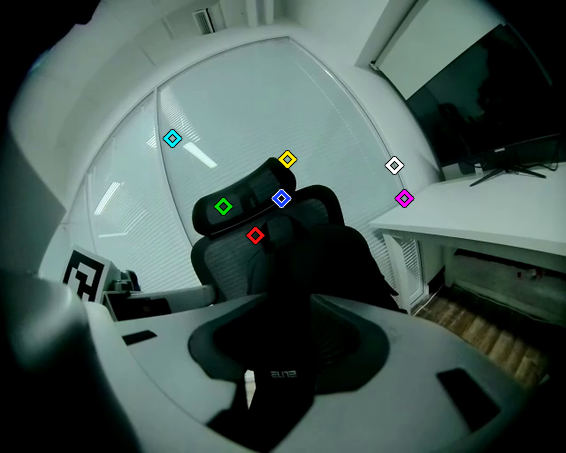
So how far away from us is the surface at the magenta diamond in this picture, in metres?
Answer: 0.620
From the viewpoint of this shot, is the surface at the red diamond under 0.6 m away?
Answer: yep
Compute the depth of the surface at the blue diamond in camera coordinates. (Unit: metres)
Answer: 0.397
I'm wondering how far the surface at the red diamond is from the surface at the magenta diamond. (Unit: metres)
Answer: 0.851
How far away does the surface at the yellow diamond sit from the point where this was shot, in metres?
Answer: 0.602
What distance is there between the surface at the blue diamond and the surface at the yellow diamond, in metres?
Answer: 0.316
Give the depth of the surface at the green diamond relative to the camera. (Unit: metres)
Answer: 0.429
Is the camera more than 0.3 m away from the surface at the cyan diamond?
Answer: yep
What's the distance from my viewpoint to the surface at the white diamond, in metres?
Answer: 0.608
